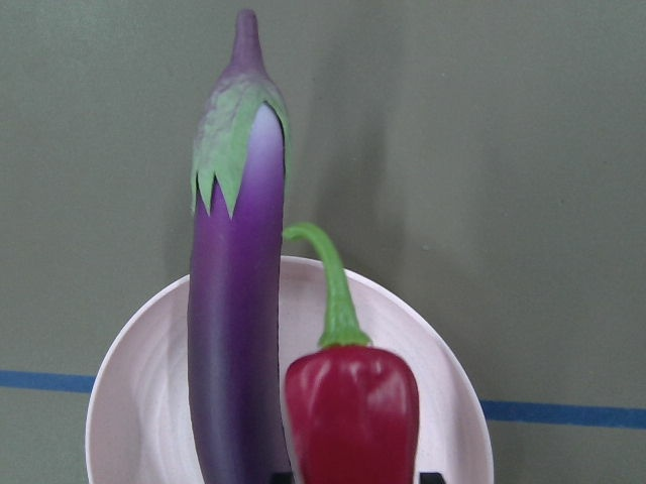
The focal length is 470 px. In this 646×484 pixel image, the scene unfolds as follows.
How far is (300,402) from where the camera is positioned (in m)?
0.150

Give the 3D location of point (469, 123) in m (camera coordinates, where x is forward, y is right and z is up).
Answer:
(0.232, 0.073, 0.060)

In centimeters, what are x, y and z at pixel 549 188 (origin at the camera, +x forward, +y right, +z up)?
(22.8, 11.0, 2.7)

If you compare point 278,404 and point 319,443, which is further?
point 278,404

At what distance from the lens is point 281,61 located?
0.245 metres

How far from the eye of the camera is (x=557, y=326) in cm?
23.0

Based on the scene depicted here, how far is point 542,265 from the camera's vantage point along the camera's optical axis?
0.230m

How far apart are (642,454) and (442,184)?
16.4cm

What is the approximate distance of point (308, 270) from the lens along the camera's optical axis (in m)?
0.226

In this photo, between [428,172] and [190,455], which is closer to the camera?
[428,172]

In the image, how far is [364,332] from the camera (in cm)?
23.5

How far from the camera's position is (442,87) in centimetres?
23.3

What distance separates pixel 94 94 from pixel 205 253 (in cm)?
14.1

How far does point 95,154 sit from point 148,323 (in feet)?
0.337

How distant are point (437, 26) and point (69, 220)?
227 millimetres

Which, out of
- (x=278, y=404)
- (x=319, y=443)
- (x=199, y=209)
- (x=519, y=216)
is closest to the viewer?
(x=319, y=443)

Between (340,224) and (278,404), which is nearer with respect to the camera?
(278,404)

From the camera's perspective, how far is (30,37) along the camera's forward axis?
0.268 m

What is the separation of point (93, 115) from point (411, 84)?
0.176 metres

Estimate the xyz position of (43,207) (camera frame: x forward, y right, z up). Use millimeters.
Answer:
(272, -162, 21)

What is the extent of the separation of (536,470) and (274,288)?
0.163m

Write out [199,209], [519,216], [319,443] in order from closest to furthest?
[319,443] < [199,209] < [519,216]

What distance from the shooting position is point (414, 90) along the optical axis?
23.5 centimetres
